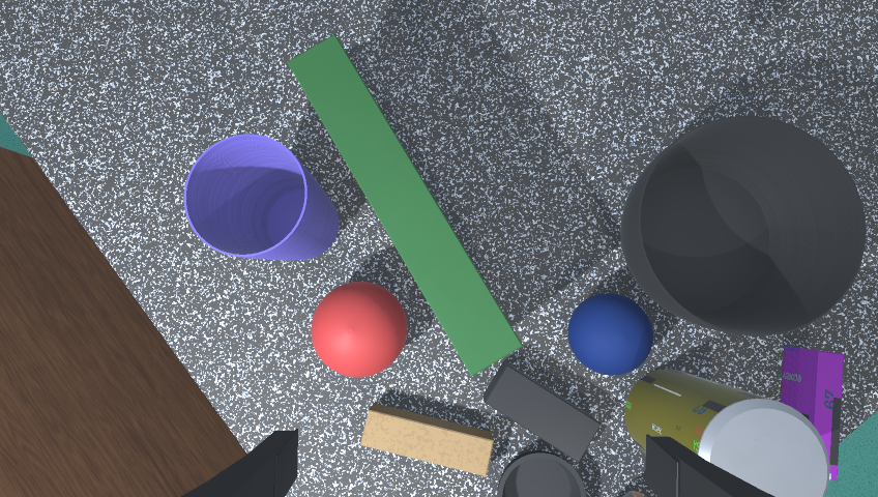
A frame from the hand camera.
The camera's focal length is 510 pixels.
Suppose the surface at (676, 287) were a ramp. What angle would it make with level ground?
0°
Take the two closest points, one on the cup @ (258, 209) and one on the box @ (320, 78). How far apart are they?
2.3 centimeters
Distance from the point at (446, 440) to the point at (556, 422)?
7.8 centimeters
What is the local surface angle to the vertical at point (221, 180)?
3°
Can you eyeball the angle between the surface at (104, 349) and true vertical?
0°
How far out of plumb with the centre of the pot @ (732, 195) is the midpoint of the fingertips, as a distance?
19.9 centimeters
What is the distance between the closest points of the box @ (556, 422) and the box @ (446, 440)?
1.9 centimeters
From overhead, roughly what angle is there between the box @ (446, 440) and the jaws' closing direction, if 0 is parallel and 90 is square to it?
12°
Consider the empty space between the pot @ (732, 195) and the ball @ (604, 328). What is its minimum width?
0.9 centimeters
